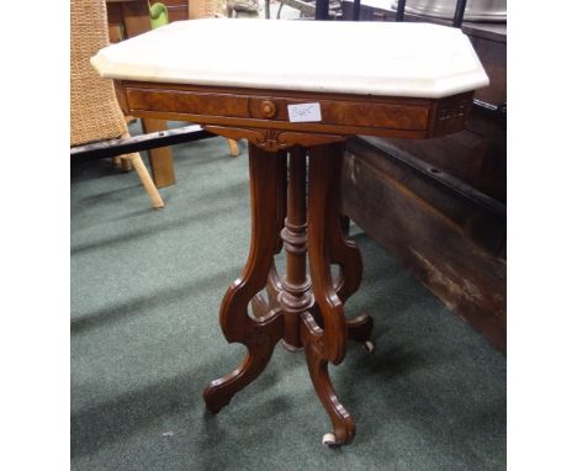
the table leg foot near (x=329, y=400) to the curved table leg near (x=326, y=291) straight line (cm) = 29.1
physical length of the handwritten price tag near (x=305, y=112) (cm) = 5.1
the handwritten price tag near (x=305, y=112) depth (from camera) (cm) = 106.2
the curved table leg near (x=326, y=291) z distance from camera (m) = 1.381
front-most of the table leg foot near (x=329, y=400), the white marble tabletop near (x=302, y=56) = white marble tabletop
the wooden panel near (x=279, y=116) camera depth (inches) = 42.6
